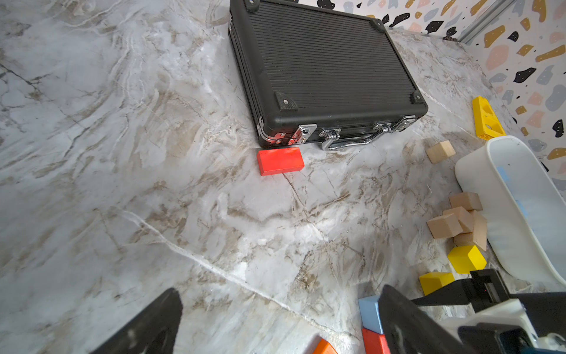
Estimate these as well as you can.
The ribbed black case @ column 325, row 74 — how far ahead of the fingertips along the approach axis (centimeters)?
25.3 cm
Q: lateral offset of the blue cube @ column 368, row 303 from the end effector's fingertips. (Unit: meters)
0.106 m to the right
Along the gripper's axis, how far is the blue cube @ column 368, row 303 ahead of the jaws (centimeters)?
8.9 cm
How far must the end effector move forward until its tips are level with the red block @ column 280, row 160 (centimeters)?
19.0 cm
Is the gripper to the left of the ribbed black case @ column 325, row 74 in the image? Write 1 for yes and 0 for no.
1
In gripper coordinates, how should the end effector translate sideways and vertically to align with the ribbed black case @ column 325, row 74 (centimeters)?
6.4 cm to the right; 9.0 cm up
